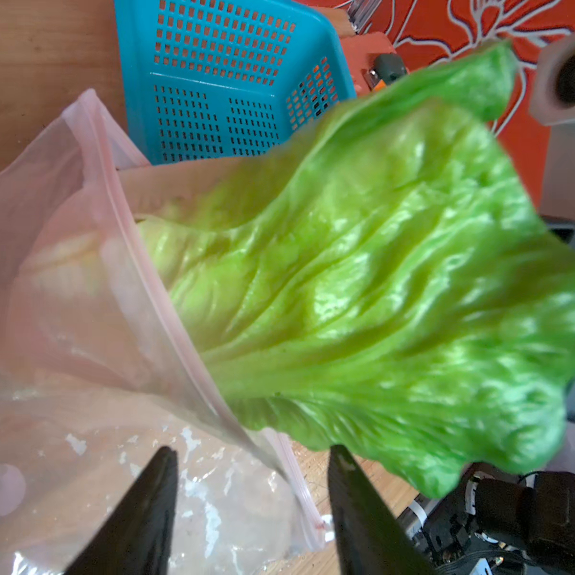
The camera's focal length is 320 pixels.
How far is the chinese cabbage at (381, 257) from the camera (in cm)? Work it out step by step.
True size ≈ 11.1 cm
Endpoints: (329, 111), (459, 476)
Size in pixels = sqrt((459 - 329)^2 + (476 - 111)^2) = 387 px
Depth = focal length * true size / size in pixels = 320 * 11.1 / 387 = 9.2 cm
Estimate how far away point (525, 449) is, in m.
0.084
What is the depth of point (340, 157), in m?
0.079
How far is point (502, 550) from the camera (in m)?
0.404
